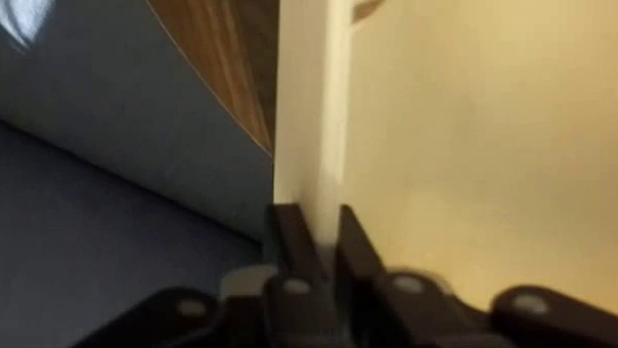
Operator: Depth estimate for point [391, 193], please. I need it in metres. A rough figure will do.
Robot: around 0.24 m
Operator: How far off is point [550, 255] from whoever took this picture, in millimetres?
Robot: around 259 mm
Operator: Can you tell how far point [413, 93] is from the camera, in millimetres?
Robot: around 227 mm
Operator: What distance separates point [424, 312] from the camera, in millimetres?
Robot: around 126 mm
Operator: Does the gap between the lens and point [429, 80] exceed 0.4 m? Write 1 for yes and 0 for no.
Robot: 0
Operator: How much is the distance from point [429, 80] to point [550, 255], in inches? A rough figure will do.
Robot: around 3 in
